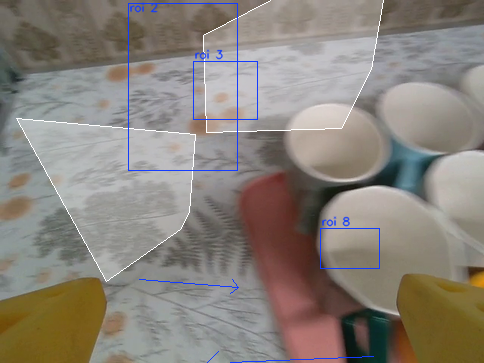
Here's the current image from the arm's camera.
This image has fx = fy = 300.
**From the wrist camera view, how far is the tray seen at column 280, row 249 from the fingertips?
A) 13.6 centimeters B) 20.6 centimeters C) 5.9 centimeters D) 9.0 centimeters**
B

